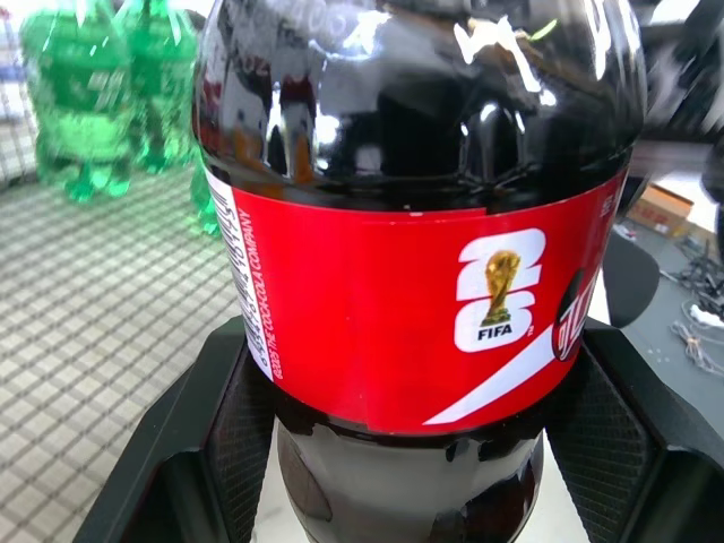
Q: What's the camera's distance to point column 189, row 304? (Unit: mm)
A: 282
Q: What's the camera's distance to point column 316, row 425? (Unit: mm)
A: 65
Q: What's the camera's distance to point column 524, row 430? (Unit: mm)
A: 67
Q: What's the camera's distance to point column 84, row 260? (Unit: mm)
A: 287
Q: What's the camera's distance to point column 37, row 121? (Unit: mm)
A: 292
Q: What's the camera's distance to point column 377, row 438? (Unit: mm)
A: 62
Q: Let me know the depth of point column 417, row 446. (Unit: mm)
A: 62
